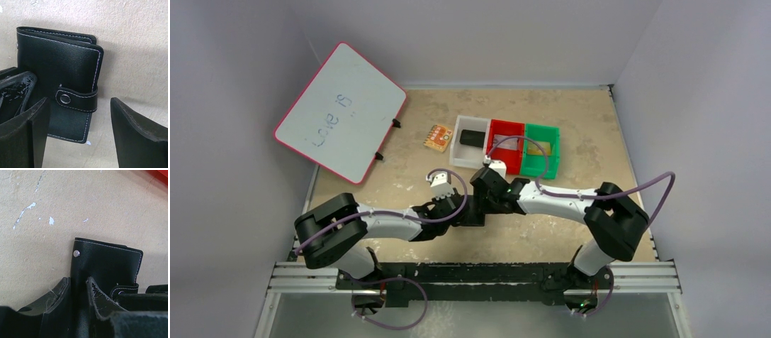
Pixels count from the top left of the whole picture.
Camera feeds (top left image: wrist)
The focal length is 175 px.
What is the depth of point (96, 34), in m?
0.149
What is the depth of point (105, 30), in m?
0.146
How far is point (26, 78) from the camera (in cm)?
15.4
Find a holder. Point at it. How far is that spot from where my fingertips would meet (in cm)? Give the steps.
Where the fingertips would meet: at (80, 101), depth ≈ 15.0 cm
Holder: at (57, 60), depth ≈ 14.6 cm
Ahead = object depth − fingertip depth = 14.6 − 15.0 = -0.4 cm
Right of the fingertips ≈ -1.9 cm
Down from the fingertips ≈ -3.4 cm
Total distance = √(ahead² + right² + down²) = √((-0.4)² + (-1.9)² + (-3.4)²) = 3.9 cm
